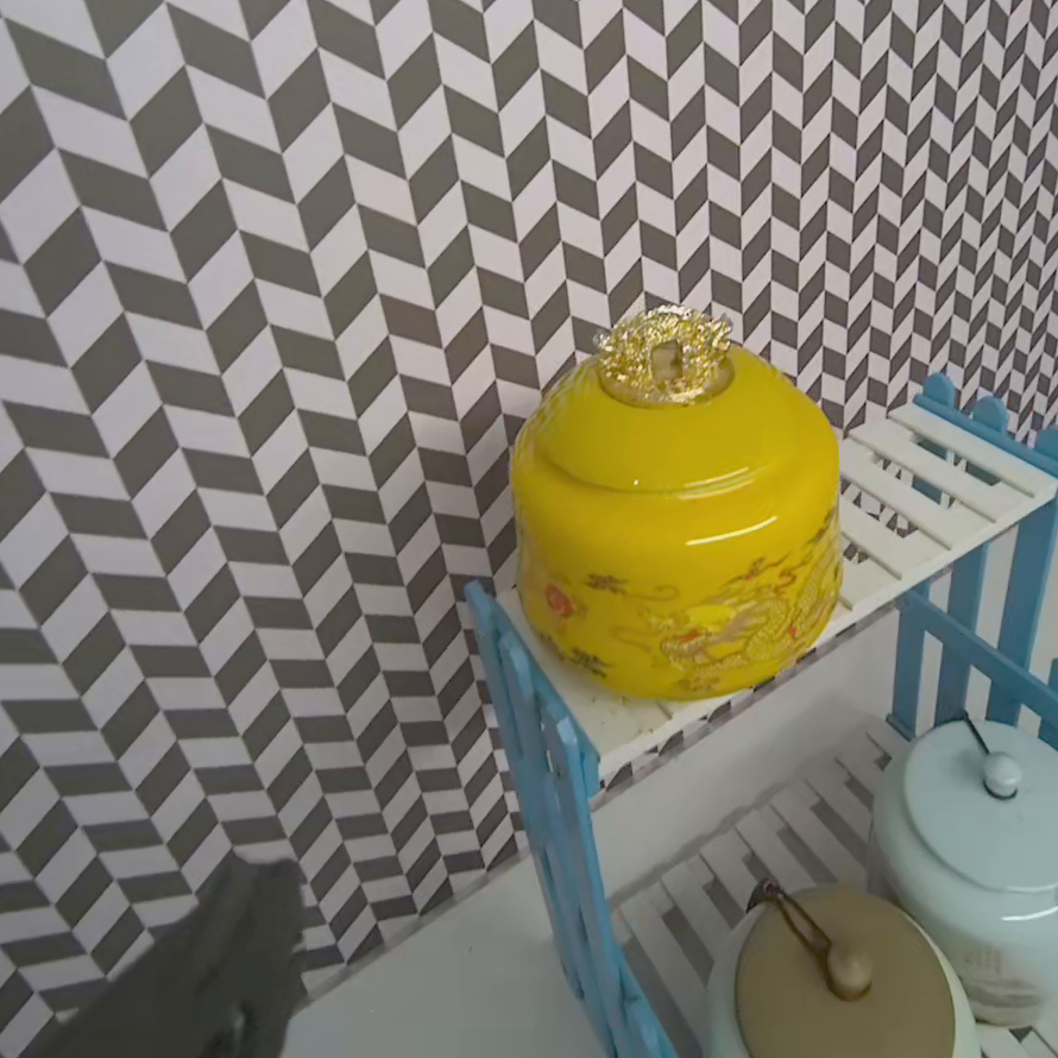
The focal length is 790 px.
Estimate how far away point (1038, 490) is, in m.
0.409
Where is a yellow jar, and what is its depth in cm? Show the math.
Pixel: (672, 464)
Edges: (516, 509), (838, 497)
Size in the image = √((838 − 516)² + (509 − 497)²) = 322 px
Real size ≈ 11.5 cm
Distance from the camera = focal length × real size / size in the image = 790 × 11.5 / 322 = 28.2 cm
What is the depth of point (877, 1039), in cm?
34.6
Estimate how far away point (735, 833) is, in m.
0.559
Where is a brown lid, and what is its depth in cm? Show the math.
Pixel: (814, 1038)
Edges: (736, 985), (948, 985)
Size in the image = 948 − 736 = 212 px
Real size ≈ 9.5 cm
Distance from the camera = focal length × real size / size in the image = 790 × 9.5 / 212 = 35.4 cm
